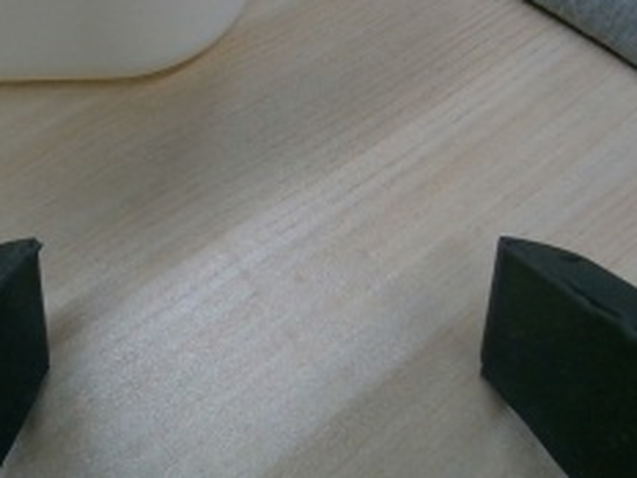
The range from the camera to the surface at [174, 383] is 10.0 centimetres.
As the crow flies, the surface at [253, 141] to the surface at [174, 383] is 5.4 centimetres.
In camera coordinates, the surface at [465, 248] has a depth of 12.3 centimetres.
